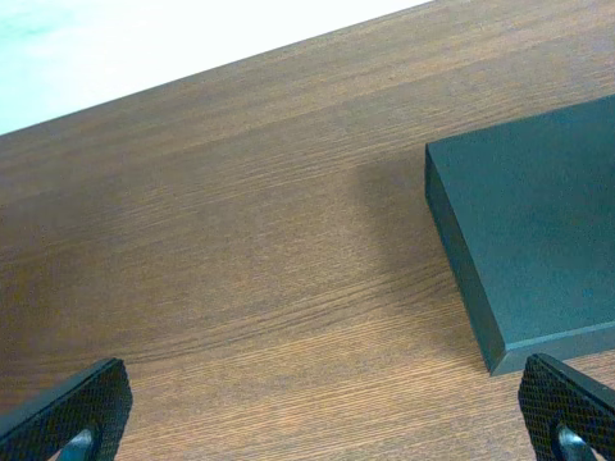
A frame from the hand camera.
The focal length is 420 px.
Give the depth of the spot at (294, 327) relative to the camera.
38.6 centimetres

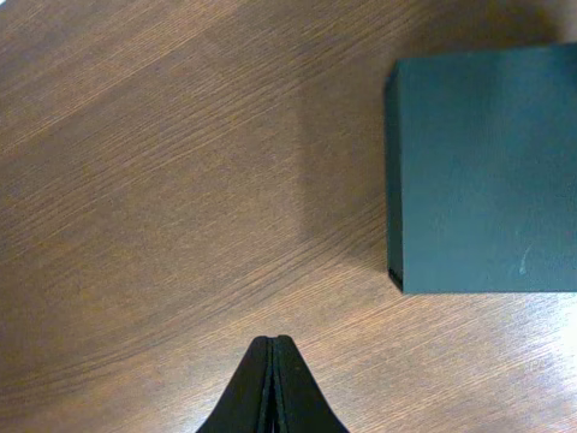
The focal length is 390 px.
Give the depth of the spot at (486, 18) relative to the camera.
36.7 centimetres

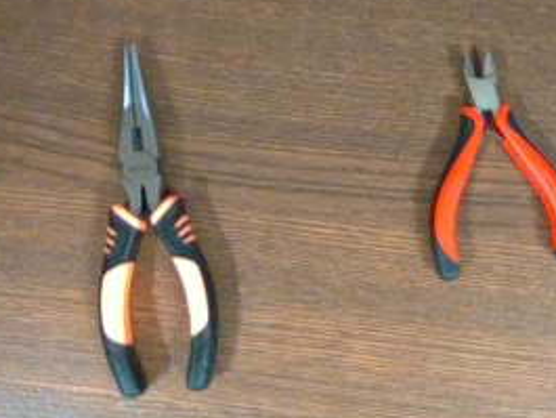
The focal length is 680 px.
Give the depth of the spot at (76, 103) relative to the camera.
34.7 centimetres

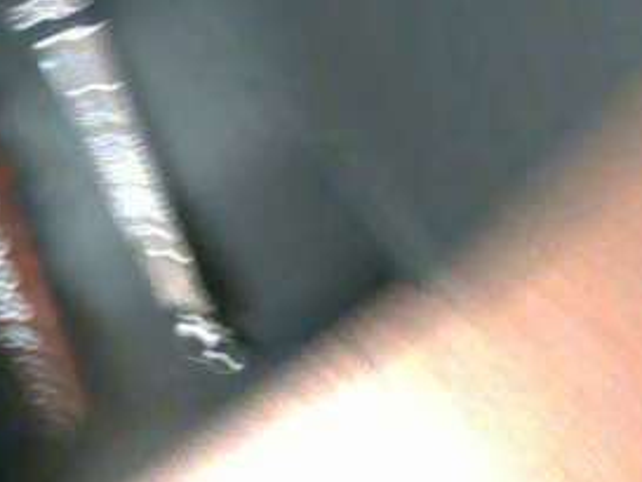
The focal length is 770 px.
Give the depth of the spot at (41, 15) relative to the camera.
27.5 centimetres

